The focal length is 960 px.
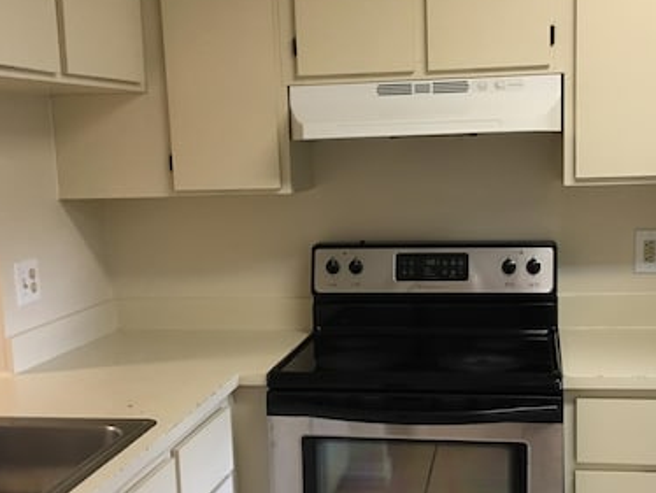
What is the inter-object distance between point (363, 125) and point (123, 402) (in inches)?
35.6

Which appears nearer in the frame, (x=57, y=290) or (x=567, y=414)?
(x=567, y=414)

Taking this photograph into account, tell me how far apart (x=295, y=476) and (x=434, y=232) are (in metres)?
0.90

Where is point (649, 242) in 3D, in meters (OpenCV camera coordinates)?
(0.93, -0.01, 2.75)

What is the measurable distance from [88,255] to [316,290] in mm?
718

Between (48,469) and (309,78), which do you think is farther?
(309,78)

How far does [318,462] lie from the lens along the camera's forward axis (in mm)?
2349

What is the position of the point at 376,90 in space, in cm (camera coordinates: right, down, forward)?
(12, -39, 247)

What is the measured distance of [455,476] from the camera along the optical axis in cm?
228

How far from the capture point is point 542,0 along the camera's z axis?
2432 mm

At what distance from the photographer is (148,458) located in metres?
1.84

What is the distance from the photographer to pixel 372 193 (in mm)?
2901

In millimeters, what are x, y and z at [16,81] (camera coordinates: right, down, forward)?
(-706, -372, 2242)

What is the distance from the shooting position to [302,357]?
2.60 metres

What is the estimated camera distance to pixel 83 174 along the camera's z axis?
275 centimetres

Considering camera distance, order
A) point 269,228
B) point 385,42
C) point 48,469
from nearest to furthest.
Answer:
point 48,469
point 385,42
point 269,228

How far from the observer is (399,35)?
98.6 inches

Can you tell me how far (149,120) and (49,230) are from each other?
422mm

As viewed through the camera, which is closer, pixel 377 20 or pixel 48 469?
pixel 48 469

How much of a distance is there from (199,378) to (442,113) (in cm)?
90

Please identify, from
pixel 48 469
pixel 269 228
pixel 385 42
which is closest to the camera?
pixel 48 469

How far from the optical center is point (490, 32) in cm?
246

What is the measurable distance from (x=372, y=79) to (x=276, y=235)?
65cm
